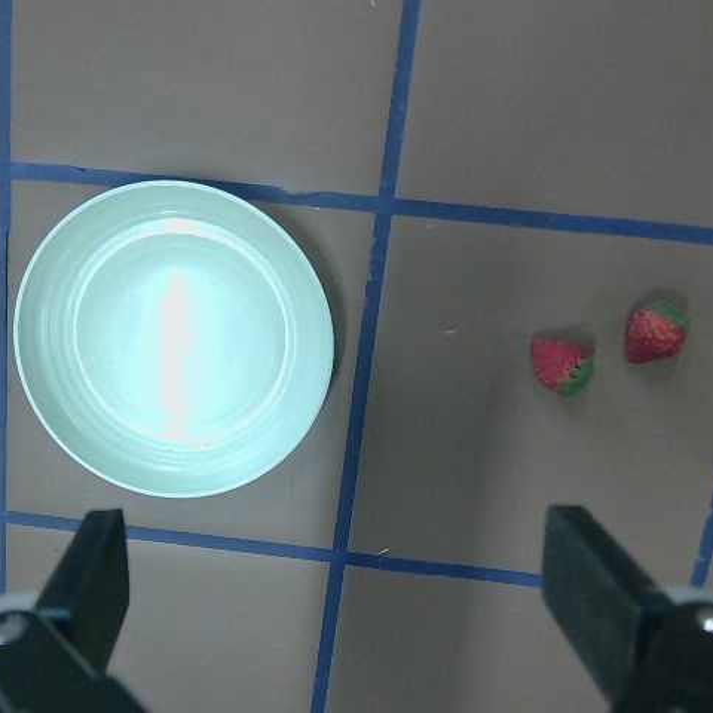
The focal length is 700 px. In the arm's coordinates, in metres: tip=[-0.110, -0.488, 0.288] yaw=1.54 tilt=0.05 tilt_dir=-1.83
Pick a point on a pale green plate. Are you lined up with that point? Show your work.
Pale green plate: at (174, 340)
Where the gripper would land: (334, 332)
Error right in the picture ≈ -0.101 m
Error up in the picture ≈ -0.006 m
Picture right, in the arm's axes = (cos(yaw), sin(yaw)) = (cos(1.54), sin(1.54)) = (0.031, 1.000)
Picture up, in the arm's axes = (-sin(yaw), cos(yaw)) = (-1.000, 0.031)
Move = error right × picture right + error up × picture up = -0.101 × (0.031, 1.000) + (-0.006) × (-1.000, 0.031) = (0.003, -0.101) m
New position = tip + move = (-0.110, -0.488) + (0.003, -0.101) = (-0.107, -0.589) m
Distance to move = √(0.003² + (-0.101)²) = 0.101 m
Lined up (within 0.02 m)? 0.101 ≥ 0.02, so no
